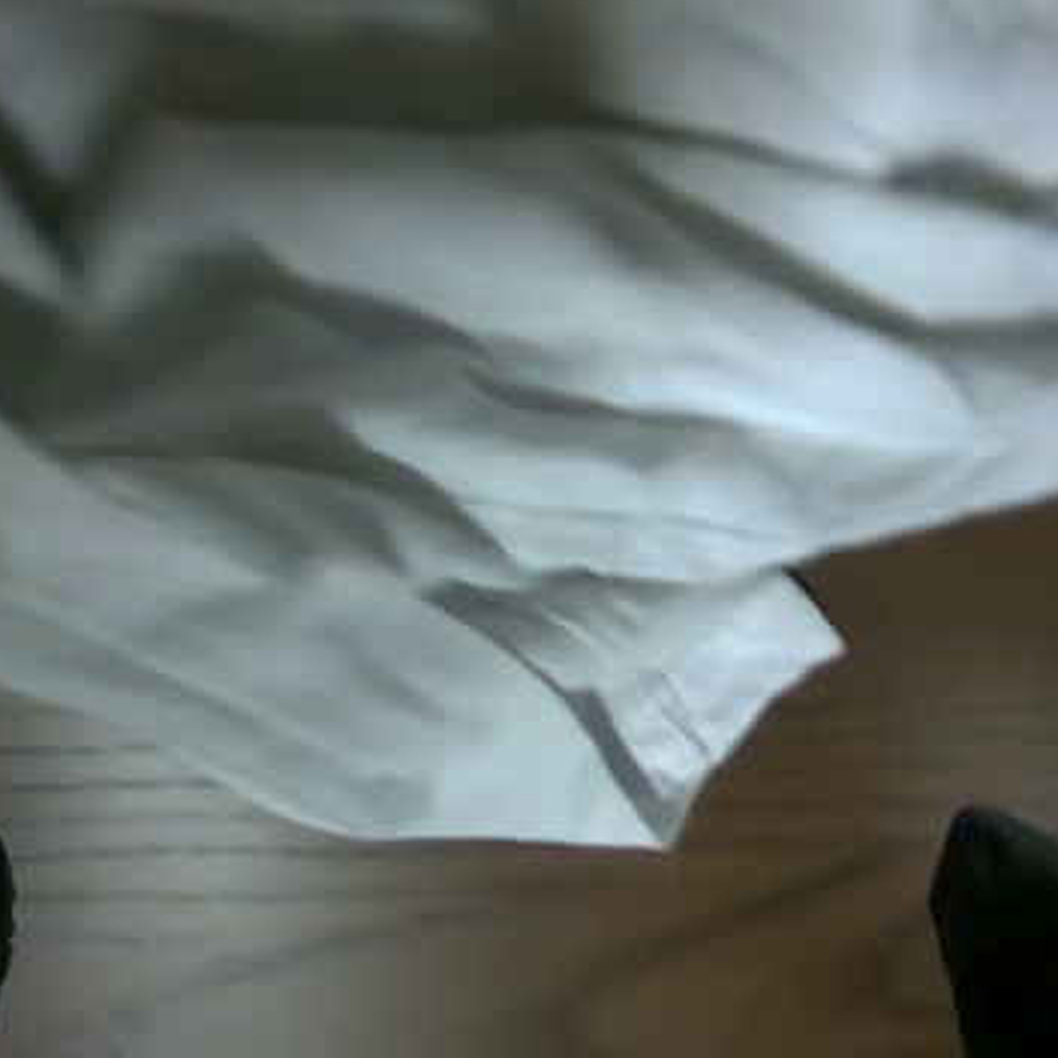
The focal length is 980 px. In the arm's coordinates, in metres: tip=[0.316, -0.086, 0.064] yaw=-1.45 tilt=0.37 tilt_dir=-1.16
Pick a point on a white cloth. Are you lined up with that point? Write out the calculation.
White cloth: pixel (308, 392)
Where the gripper would land: (286, 573)
Error right in the image ≈ 0.005 m
Error up in the image ≈ 0.031 m
Image right, in the arm's axes = (cos(yaw), sin(yaw)) = (cos(-1.45), sin(-1.45)) = (0.121, -0.993)
Image up, in the arm's axes = (-sin(yaw), cos(yaw)) = (0.993, 0.121)
Move = error right * image right + error up * image up = 0.005 * (0.121, -0.993) + 0.031 * (0.993, 0.121) = (0.031, -0.001) m
Goal = tip + move = (0.316, -0.086) + (0.031, -0.001) = (0.347, -0.087) m
Distance to move = sqrt(0.031^2 + (-0.001)^2) = 0.031 m
Lined up (within 0.02 m)? 0.031 >= 0.02, so no
